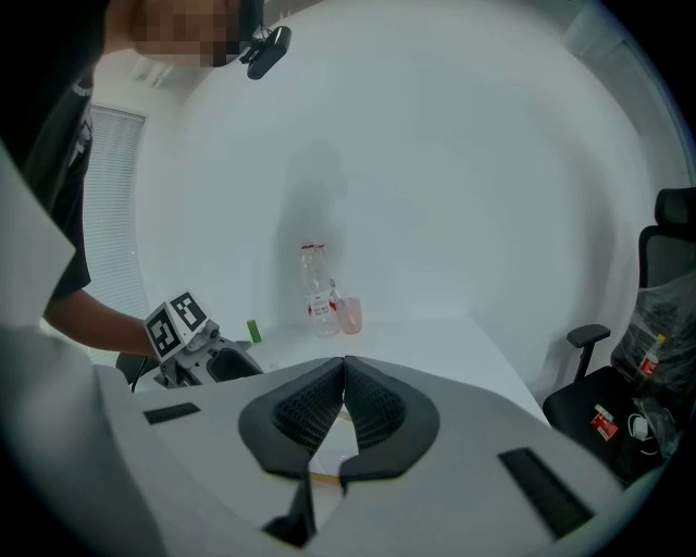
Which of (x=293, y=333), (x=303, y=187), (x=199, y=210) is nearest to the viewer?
(x=303, y=187)

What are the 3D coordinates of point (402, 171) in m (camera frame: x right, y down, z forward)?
(0.157, -0.290, 0.396)

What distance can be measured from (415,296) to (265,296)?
544 millimetres

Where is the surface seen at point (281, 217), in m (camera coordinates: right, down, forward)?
(-0.223, -0.203, 0.523)

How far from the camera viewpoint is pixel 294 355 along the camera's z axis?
0.431 m

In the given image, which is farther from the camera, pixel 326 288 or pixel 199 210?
pixel 199 210

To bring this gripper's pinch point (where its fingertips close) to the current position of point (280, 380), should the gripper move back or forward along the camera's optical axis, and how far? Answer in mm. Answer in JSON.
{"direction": "back", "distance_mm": 35}

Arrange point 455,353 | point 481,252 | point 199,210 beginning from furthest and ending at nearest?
point 199,210
point 481,252
point 455,353

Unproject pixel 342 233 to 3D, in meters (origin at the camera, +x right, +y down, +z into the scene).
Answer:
(-0.012, -0.129, 0.484)

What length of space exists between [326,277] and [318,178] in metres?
0.314

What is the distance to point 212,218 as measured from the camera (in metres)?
0.604

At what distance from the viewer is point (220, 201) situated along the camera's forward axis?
585 mm

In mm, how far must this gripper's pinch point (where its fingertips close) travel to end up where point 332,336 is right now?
414

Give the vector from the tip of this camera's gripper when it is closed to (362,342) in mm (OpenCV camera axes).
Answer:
(53, 132, 333)

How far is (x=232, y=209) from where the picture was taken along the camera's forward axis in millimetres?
574

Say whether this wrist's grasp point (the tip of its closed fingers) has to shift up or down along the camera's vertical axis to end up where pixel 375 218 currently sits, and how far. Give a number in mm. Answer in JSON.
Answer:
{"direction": "up", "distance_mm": 218}

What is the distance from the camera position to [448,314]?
449mm

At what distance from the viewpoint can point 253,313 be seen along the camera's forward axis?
637 millimetres

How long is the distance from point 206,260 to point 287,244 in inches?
19.01

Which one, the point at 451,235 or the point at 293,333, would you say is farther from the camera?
the point at 293,333

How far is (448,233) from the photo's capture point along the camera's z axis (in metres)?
0.400

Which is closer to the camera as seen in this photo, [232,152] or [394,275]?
[394,275]

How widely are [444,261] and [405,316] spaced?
0.660 ft

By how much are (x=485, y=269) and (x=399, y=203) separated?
311mm

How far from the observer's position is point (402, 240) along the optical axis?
441mm

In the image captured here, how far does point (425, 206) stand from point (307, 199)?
0.355m

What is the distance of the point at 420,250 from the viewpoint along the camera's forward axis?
0.434 m
